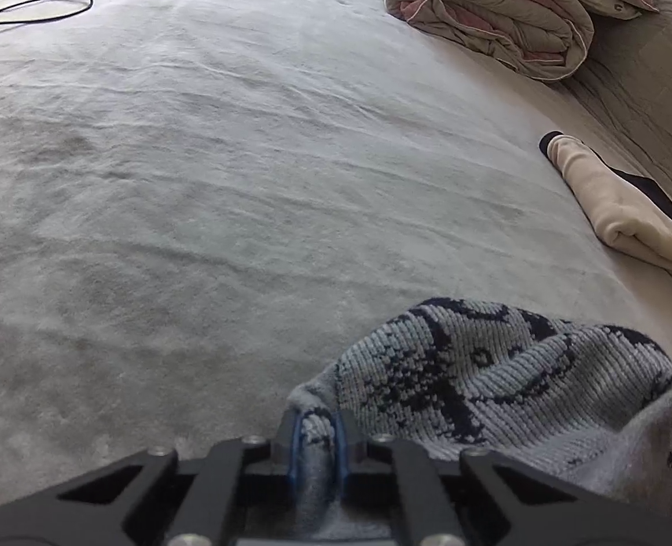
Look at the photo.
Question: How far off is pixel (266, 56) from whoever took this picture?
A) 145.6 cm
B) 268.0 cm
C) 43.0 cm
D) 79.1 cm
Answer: C

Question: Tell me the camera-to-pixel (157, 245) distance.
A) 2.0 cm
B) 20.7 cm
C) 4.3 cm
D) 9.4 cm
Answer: B

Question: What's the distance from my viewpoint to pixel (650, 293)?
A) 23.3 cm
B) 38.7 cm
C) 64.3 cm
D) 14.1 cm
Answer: B

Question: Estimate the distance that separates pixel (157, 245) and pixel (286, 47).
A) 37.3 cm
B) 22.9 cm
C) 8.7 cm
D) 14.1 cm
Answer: A

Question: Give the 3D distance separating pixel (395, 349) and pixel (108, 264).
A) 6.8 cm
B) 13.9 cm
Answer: B

